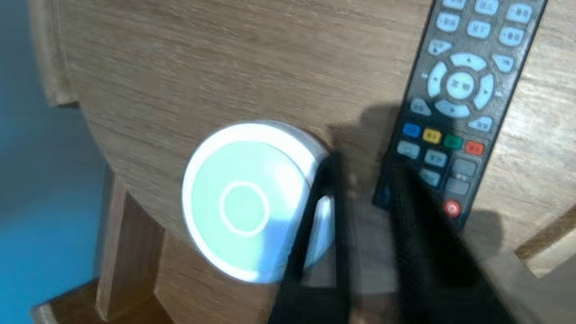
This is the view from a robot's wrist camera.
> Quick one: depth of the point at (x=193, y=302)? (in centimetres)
About 40.6 cm
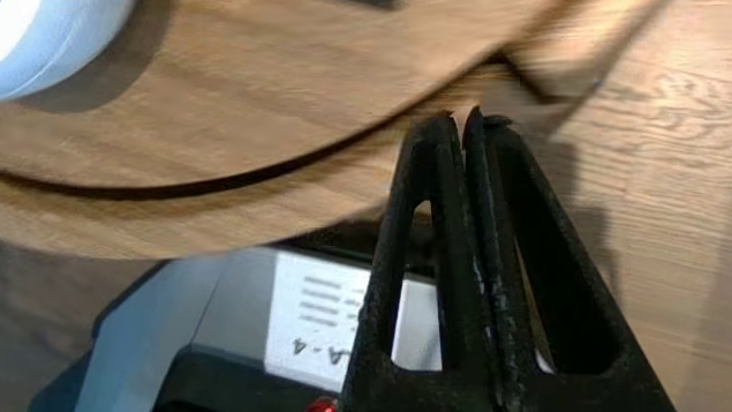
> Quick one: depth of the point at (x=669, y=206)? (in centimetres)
About 66.0 cm
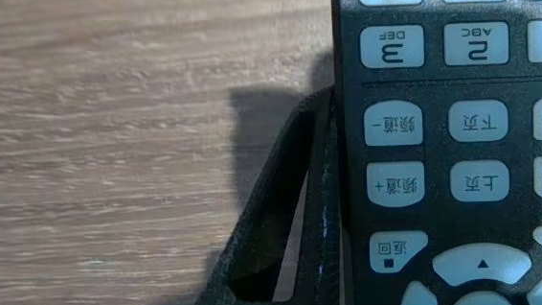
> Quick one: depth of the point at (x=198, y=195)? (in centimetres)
About 16.5 cm
